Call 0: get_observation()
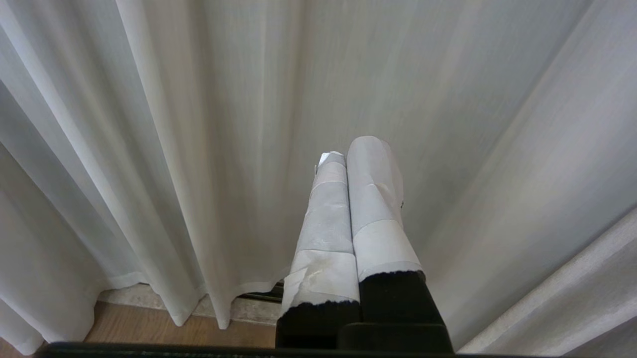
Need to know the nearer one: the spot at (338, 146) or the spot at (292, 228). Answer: the spot at (338, 146)
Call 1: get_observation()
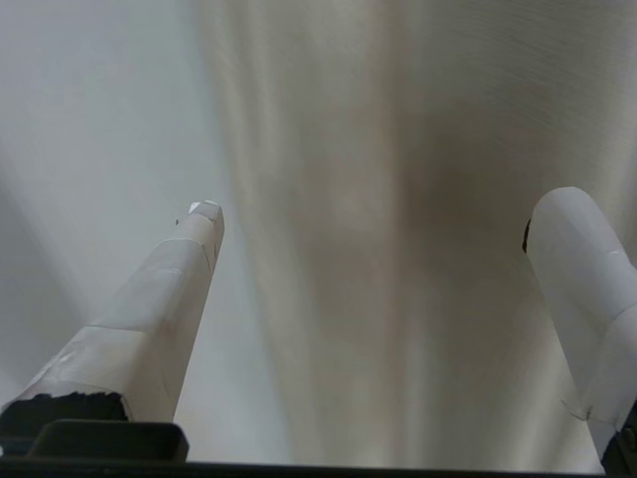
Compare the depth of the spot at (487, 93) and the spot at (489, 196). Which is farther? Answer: the spot at (489, 196)
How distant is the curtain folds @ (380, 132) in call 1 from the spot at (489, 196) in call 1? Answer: 0.074 metres
